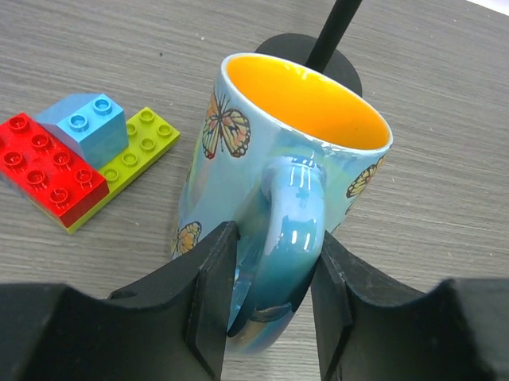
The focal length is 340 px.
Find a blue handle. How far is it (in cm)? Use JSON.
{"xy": [292, 186], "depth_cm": 11.5}
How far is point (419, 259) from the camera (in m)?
0.28
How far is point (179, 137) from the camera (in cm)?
24.8
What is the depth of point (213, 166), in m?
0.14
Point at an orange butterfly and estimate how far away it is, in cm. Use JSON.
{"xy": [226, 122], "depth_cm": 13.1}
